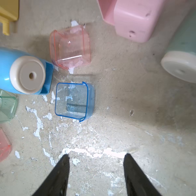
Prompt: Identify whether the end effector should move up or down in the wrist image to point at the pink tray at (70, 45).
Response: Up

Prompt: Compute the distance along the gripper's forward axis from the finger tips to the blue tray at (74, 101). Round it.
Response: ~11cm

Prompt: Work out how far left or right the blue tray at (74, 101) is from the claw. Round it.
Response: Left: 4cm

Prompt: Does the pink tray at (70, 45) sit on the left-hand side of the gripper in this picture?
Response: Yep

Prompt: Along the approach vector, what's the offset from the TCP to the pink tray at (70, 45)? Round it.
Response: ~16cm

